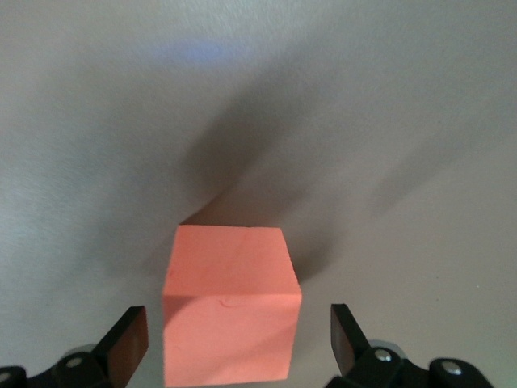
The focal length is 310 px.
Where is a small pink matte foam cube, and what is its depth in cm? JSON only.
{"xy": [232, 294], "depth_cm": 13.7}
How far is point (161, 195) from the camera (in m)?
0.17
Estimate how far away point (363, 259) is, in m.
0.20
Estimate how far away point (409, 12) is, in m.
0.14
